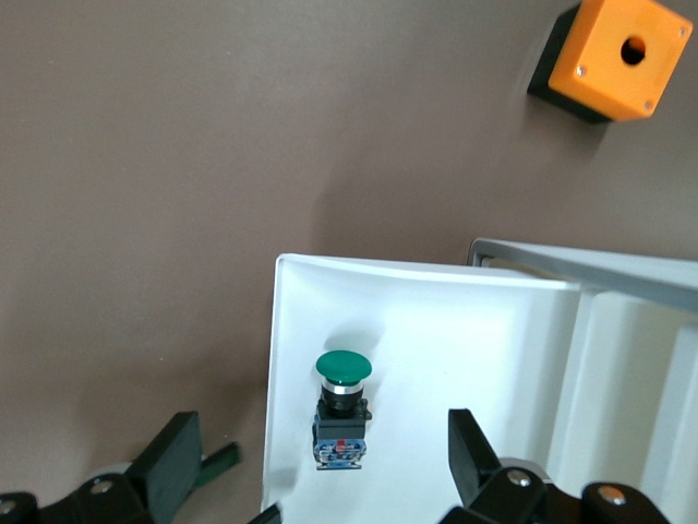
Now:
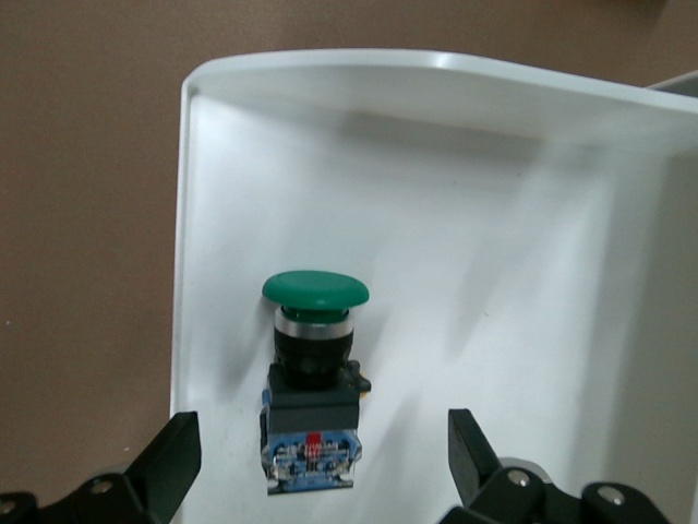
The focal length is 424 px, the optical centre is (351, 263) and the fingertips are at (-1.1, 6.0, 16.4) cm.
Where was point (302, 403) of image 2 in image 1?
[335, 424]
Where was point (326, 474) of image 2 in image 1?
[347, 461]
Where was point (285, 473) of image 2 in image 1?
[325, 459]
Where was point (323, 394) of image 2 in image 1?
[346, 420]
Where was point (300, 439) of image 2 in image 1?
[334, 442]
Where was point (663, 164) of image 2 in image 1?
[554, 292]
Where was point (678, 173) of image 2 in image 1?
[565, 297]
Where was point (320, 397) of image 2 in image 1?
[344, 422]
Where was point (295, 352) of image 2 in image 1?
[332, 399]
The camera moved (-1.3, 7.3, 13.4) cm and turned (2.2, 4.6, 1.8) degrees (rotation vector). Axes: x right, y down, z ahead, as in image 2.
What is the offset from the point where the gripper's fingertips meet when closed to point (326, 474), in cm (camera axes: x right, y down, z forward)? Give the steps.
Same point in image 1: (347, 461)
Lens distortion: small
Without the rotation = (347, 461) rotated by (-2.2, -4.6, -1.8) degrees = (319, 483)
Disparity in y = 483 - 474 = 9 px, too small to triangulate
Estimated depth: about 15.5 cm
Right of the camera = (x - centre x) * depth / focal length = (326 - 351) * 15.5 / 424 = -0.9 cm
Down from the camera = (y - centre y) * depth / focal length = (474 - 263) * 15.5 / 424 = 7.7 cm
Offset = (right, down, depth) - fingertips = (-0.9, 7.7, 15.5) - (-1.1, 6.0, 16.4) = (0.2, 1.7, -0.9) cm
Between the fingers? maybe
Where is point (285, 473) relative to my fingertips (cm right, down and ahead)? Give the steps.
Same point in image 1: (325, 459)
Lens distortion: small, but the point shifts too little to triangulate reliably
Estimated depth: about 15.1 cm
Right of the camera = (x - centre x) * depth / focal length = (285 - 351) * 15.1 / 424 = -2.4 cm
Down from the camera = (y - centre y) * depth / focal length = (473 - 263) * 15.1 / 424 = 7.5 cm
Offset = (right, down, depth) - fingertips = (-2.4, 7.5, 15.1) - (-1.1, 6.0, 16.4) = (-1.3, 1.5, -1.3) cm
Between the fingers? maybe
